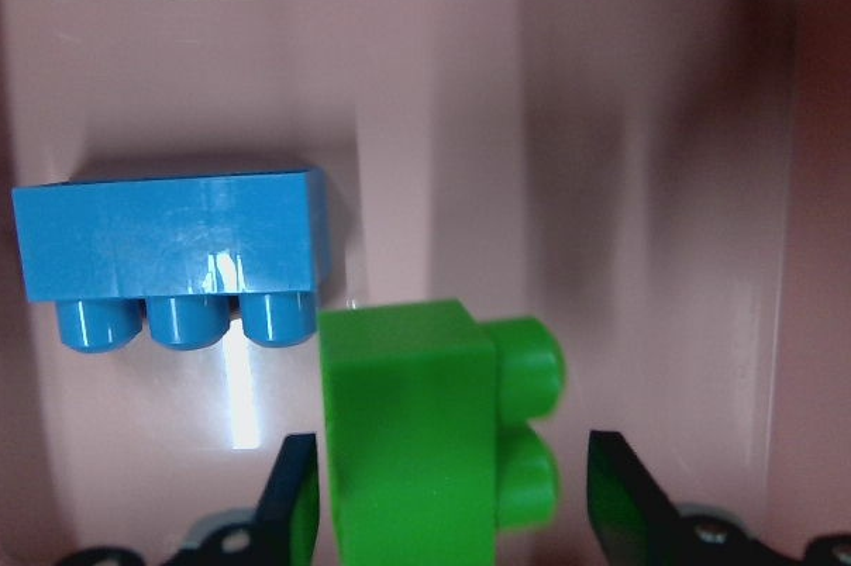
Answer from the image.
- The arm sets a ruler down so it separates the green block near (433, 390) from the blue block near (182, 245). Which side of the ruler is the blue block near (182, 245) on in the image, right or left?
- left
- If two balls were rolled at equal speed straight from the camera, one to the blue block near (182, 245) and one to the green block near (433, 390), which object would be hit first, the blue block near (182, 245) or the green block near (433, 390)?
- the green block
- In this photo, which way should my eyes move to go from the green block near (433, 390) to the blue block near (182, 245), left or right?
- left
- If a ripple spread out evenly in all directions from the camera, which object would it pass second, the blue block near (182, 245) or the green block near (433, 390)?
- the blue block
